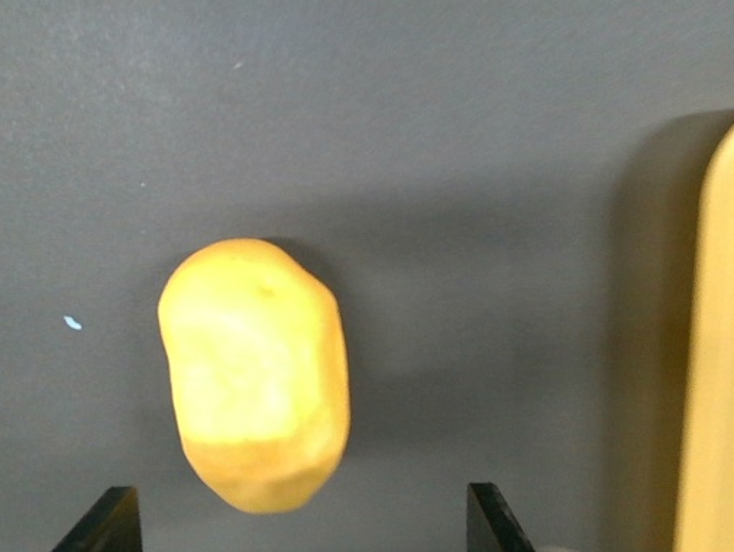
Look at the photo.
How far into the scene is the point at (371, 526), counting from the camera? Approximately 24.6 centimeters
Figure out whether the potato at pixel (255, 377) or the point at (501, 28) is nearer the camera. The potato at pixel (255, 377)
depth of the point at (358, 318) Approximately 22.4 centimeters
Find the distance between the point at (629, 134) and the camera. Approximately 22.2 centimeters
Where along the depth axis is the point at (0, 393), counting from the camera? Approximately 21.0 centimeters
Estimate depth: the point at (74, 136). Approximately 19.4 centimeters
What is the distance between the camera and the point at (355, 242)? Approximately 21.7 centimeters
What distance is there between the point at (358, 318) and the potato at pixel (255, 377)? Approximately 6.4 centimeters
